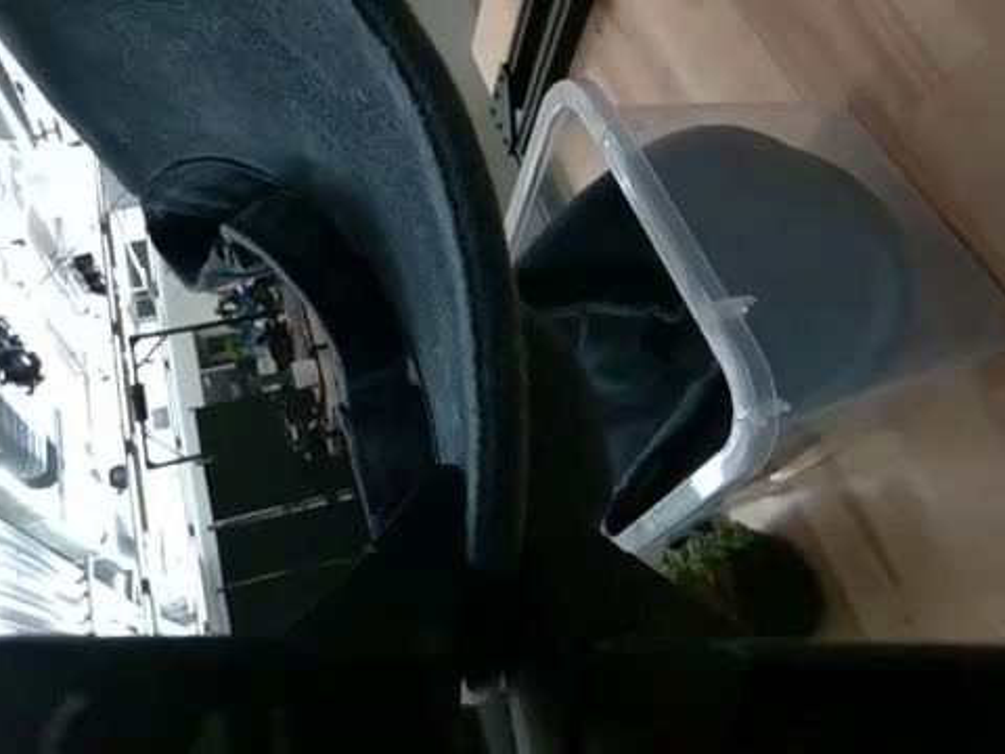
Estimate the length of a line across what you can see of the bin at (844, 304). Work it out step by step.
True size ≈ 14.8 cm
Edge pixels: (629, 107), (816, 427)
Size in the image = √((816 - 629)² + (427 - 107)²) = 371 px
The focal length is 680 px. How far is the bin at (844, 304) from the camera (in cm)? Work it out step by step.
Depth = focal length × true size / size in the image = 680 × 14.8 / 371 = 27.1 cm
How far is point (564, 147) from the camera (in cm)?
32.1
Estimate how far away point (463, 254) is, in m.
0.071
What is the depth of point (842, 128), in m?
0.331
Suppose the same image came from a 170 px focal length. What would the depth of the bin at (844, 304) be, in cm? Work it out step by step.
Depth = focal length × true size / size in the image = 170 × 14.8 / 371 = 6.8 cm
